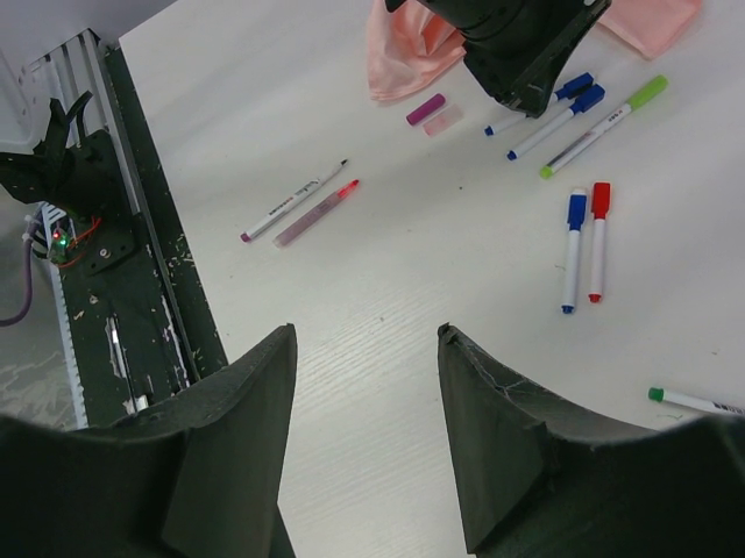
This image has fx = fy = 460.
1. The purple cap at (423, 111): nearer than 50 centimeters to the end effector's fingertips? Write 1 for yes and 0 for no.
1
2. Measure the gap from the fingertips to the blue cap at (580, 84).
38.9 centimeters
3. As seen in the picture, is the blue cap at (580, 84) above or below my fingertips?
above
